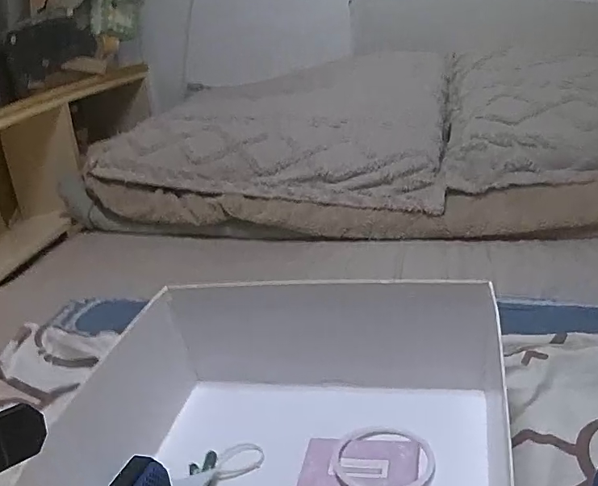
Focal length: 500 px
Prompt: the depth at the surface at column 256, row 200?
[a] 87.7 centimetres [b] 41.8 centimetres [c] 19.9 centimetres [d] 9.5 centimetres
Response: [a]

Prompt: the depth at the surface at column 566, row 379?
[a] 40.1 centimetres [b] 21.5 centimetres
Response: [a]

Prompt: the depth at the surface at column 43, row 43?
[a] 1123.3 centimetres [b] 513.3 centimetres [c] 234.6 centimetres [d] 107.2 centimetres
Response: [d]

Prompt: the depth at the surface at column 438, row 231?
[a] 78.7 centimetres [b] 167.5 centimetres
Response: [a]

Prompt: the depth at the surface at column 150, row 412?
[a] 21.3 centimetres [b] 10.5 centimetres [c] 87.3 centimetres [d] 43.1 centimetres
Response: [d]

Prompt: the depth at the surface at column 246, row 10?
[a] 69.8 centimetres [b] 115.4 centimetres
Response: [b]

